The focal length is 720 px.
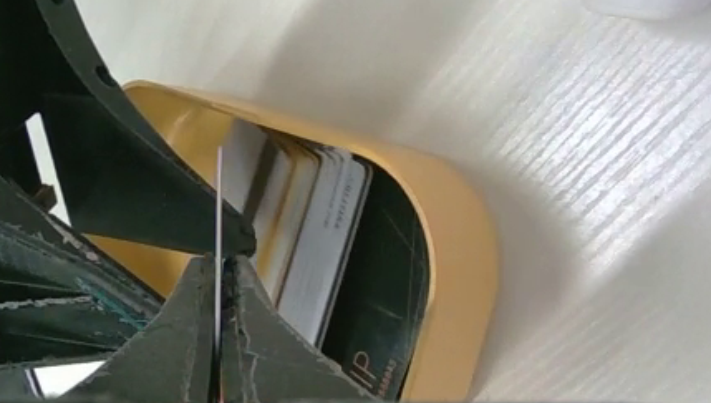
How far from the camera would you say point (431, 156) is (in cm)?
24.1

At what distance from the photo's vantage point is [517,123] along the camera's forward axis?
229 millimetres

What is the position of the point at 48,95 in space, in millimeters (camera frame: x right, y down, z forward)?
(-106, -37, 234)

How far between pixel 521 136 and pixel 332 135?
0.057 m

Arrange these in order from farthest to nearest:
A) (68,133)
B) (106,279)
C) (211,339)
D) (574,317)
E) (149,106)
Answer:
(149,106)
(68,133)
(574,317)
(106,279)
(211,339)

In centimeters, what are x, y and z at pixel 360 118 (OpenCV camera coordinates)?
(0.1, -3.1, 26.7)

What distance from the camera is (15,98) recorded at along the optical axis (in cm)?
22.8

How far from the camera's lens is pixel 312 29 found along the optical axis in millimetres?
283

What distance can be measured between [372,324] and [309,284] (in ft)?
0.093

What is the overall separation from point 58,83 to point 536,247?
16.2 centimetres

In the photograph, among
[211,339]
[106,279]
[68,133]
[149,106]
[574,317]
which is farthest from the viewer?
[149,106]

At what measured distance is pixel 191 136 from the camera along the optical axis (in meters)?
0.311

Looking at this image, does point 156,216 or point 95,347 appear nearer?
point 95,347

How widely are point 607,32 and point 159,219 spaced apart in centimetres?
15.4

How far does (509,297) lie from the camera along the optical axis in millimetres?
230

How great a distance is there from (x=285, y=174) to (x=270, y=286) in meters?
0.042

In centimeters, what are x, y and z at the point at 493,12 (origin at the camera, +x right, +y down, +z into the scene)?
(4.2, -6.0, 23.5)

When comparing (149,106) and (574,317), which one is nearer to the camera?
(574,317)

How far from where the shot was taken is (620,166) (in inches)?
8.29

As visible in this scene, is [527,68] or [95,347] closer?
[95,347]

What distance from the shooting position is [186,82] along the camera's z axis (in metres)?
0.332

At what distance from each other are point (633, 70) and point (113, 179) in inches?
6.55

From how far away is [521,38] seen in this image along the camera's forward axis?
0.229 meters
